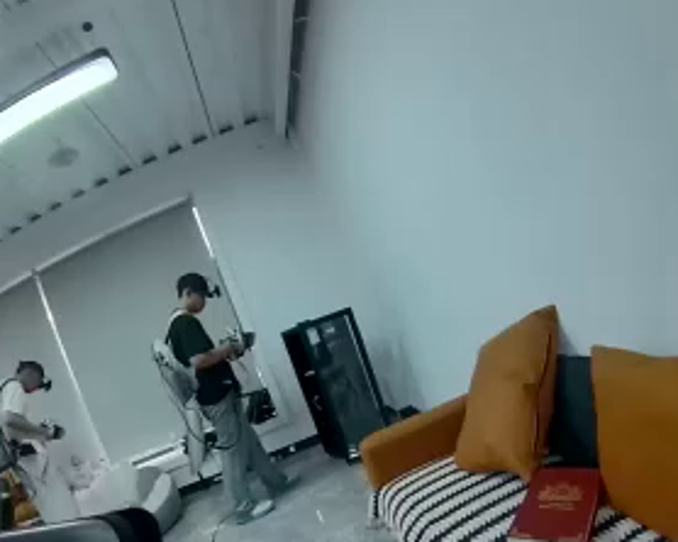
<question>What's the z-distance of pixel (379, 289) from the camera? Answer in centimeters. Return JSON.</question>
<answer>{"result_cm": 276}</answer>
<question>distance from pixel (74, 328) to pixel (379, 289)? Answer in centimeters. Return JSON.</question>
<answer>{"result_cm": 283}</answer>
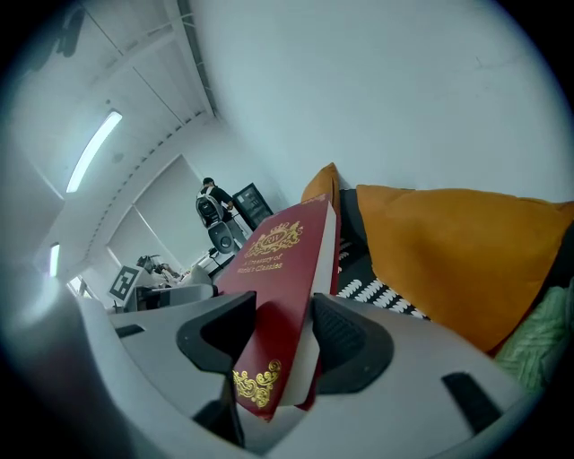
<question>What's the z-distance of pixel (261, 214) from the camera? Answer in centimeters. Return JSON.</question>
<answer>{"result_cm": 199}</answer>
<question>distance from pixel (218, 145) to pixel (363, 226)? Answer in centimeters. Return JSON.</question>
<answer>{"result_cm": 275}</answer>
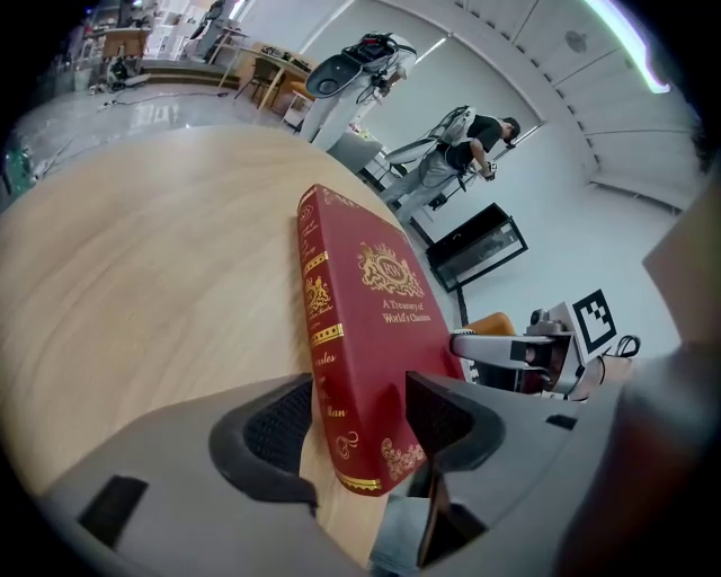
<question>What's the z-distance of pixel (392, 265) from the camera? Answer in centimeters. Return JSON.</question>
<answer>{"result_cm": 18}</answer>
<question>distance from pixel (339, 277) to pixel (259, 391)? Answer in centimeters. Return JSON.</question>
<answer>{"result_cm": 8}</answer>
